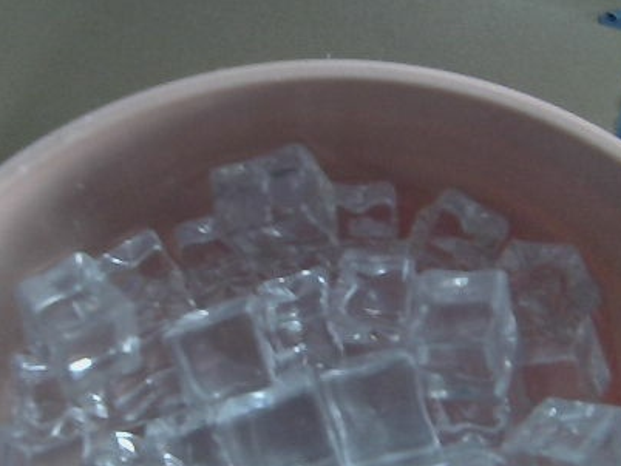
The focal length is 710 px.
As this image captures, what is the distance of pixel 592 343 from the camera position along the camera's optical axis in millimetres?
176

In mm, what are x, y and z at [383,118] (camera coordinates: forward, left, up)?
(148, -15, 24)

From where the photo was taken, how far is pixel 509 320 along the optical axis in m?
0.167

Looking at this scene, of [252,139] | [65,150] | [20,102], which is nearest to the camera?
[65,150]

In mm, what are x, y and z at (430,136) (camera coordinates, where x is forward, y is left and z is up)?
(152, -25, 20)

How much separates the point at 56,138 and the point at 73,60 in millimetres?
113

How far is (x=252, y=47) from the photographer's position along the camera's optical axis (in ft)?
0.762

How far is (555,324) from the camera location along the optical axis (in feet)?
0.573

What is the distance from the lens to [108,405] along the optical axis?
174 millimetres

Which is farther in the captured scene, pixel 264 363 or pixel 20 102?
pixel 20 102

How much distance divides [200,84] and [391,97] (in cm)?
3.7

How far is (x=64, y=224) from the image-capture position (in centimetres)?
15.7

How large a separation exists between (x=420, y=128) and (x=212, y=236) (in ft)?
0.193

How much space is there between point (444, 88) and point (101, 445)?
11.7 centimetres

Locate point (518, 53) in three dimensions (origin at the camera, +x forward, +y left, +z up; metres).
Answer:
(0.234, -0.067, 0.058)

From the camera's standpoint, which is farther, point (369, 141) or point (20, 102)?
point (20, 102)

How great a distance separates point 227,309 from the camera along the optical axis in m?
0.173

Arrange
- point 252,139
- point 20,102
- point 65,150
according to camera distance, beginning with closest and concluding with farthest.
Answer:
point 65,150 → point 252,139 → point 20,102

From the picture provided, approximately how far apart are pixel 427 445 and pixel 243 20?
14.5cm

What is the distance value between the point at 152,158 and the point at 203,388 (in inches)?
2.25

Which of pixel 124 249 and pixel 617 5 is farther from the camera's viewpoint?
pixel 617 5

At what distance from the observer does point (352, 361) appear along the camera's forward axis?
16.6cm

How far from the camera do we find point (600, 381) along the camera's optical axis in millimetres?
178
